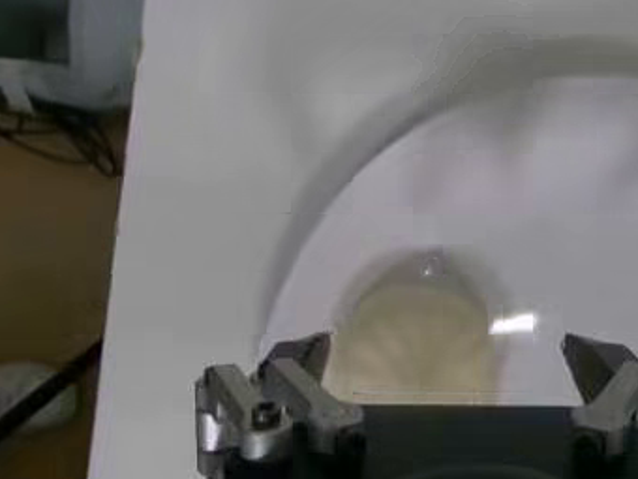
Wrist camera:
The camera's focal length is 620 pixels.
Tell me how far into the scene the bun at x=411, y=327 sits, measured from the camera.

approximately 29.2 cm

how far apart pixel x=173, y=243 and the bun at x=411, y=327

approximately 12.9 cm

What depth does the camera see pixel x=117, y=389 at?

approximately 33.8 cm

Camera-to-pixel x=562, y=85 range?

approximately 26.9 cm

Can you tell how far pixel x=248, y=224 is from the camera?

approximately 32.3 cm

Checking: how far is pixel x=0, y=136 from my camera right now?

approximately 101.5 cm

How far is pixel x=267, y=267 from me, looking through this camera?

approximately 32.3 cm

